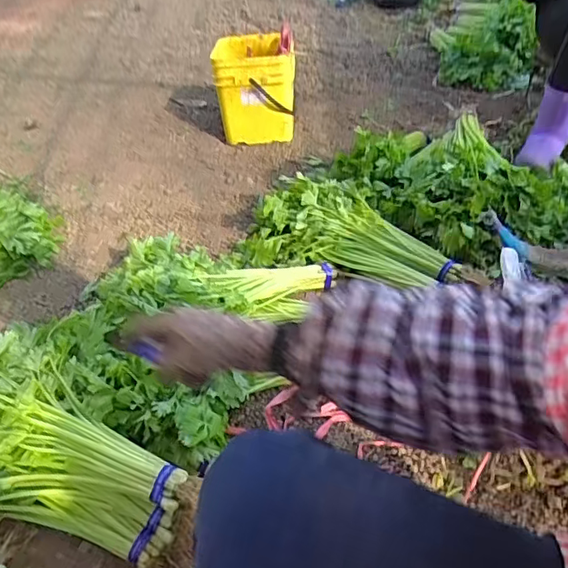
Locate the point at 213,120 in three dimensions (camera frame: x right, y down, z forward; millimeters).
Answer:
(-235, -542, 1766)

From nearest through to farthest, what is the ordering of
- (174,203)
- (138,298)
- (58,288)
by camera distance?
(138,298) < (58,288) < (174,203)

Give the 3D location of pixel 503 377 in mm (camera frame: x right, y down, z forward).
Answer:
(140, 59, 341)

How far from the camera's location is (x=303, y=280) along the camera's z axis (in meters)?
1.112

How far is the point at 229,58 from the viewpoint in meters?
1.625

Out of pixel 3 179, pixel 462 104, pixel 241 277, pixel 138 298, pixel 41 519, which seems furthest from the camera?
pixel 462 104

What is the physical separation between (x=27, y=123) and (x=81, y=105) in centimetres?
21.8

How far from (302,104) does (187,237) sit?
819mm

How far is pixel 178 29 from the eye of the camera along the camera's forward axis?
254.2cm

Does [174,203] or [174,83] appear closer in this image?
[174,203]

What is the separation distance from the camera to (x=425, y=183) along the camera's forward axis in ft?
4.102

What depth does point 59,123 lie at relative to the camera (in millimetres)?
1846

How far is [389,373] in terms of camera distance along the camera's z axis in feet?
1.229

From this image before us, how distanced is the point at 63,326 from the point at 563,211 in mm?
1064

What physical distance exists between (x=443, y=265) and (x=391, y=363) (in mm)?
776

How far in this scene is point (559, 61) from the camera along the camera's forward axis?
130.7 centimetres

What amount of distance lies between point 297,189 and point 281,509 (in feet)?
3.155

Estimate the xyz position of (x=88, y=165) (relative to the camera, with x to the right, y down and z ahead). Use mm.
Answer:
(-594, -361, 1620)

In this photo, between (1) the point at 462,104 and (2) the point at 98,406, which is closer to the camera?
(2) the point at 98,406

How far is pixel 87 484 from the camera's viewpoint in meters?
0.738

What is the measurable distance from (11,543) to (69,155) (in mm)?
1235

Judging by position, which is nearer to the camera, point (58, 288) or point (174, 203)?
point (58, 288)

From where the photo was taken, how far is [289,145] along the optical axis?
1.638m
